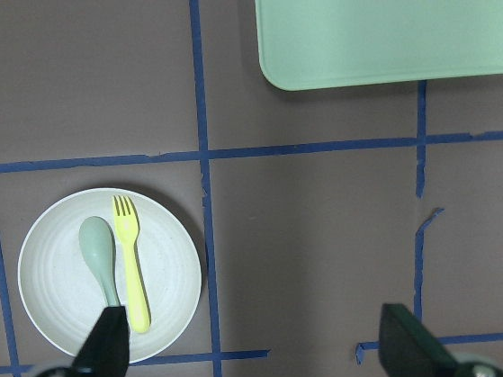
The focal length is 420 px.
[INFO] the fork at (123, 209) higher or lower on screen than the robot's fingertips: higher
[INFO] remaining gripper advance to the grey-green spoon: 31.0 centimetres
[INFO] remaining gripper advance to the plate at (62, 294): 30.9 centimetres
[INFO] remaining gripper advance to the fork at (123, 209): 31.1 centimetres
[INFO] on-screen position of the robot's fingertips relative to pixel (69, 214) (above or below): below
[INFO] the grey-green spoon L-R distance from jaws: left by 16.2 centimetres
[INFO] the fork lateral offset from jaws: left by 12.9 centimetres
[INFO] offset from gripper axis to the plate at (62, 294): left by 20.5 centimetres and down by 12.2 centimetres
